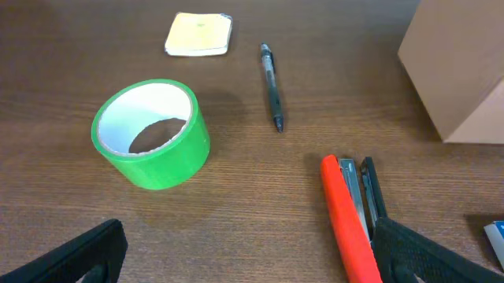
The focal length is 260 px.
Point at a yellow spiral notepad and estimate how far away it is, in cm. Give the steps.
Pixel: (200, 31)
Edges: (168, 33), (229, 36)
Apparent size = sqrt((229 - 168)^2 + (36 - 33)^2) = 61 px
True size ≈ 8.6 cm
Distance from the camera = focal length * true size / apparent size = 260 * 8.6 / 61 = 36.7 cm
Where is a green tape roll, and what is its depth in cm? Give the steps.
Pixel: (156, 101)
Edges: (127, 87), (176, 184)
Apparent size = sqrt((176 - 127)^2 + (184 - 87)^2) = 109 px
True size ≈ 9.8 cm
Distance from the camera = focal length * true size / apparent size = 260 * 9.8 / 109 = 23.4 cm
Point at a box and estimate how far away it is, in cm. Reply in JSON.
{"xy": [452, 45], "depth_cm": 20.2}
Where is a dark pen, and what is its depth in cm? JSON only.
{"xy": [266, 55], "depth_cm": 31.3}
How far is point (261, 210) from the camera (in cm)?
20.9
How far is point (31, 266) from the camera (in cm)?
6.1
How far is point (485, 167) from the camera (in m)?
0.214
